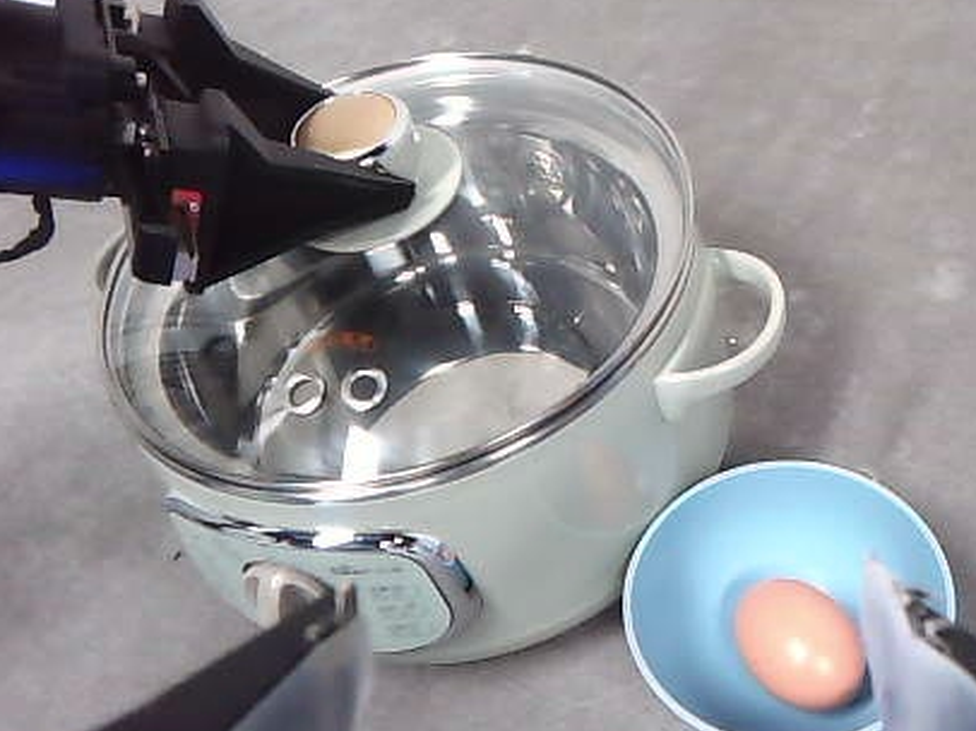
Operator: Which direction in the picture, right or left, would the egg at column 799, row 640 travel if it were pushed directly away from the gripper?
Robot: right
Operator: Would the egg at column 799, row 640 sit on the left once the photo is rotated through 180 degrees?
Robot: yes
